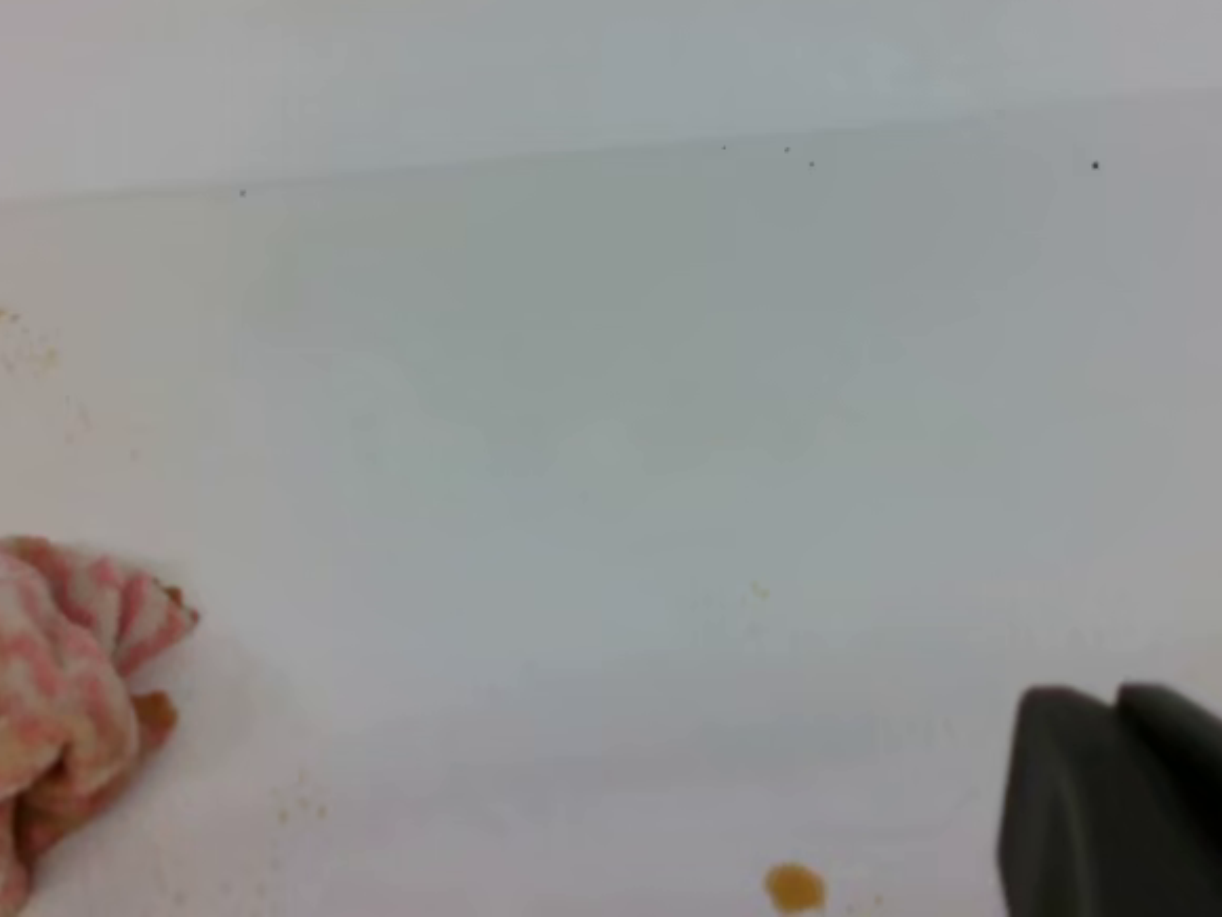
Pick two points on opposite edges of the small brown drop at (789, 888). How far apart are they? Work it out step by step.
Actual span ≈ 1.3 cm
Edges: (764, 888), (825, 888)
Apparent span = 825 - 764 = 61 px
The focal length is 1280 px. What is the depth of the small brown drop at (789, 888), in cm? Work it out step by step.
Distance from the camera = focal length * actual span / apparent span = 1280 * 1.3 / 61 = 27.3 cm
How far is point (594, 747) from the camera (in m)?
0.303
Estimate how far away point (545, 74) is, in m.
0.578
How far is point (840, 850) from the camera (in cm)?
28.4
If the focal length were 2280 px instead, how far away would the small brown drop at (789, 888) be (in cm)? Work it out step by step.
Distance from the camera = focal length * actual span / apparent span = 2280 * 1.3 / 61 = 48.6 cm
